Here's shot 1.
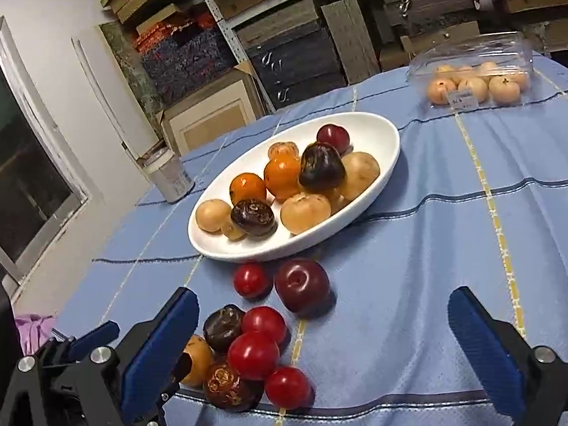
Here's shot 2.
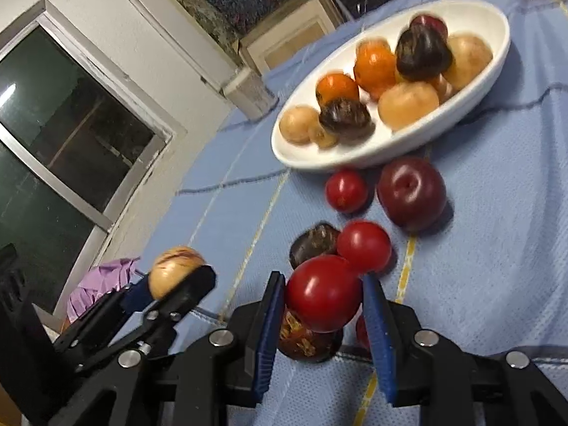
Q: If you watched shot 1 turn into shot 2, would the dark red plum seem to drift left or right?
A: Right.
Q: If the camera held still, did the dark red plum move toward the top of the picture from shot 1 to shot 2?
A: Yes.
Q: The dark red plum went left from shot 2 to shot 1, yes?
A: Yes.
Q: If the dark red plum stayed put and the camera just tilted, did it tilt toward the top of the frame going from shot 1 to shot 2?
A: No.
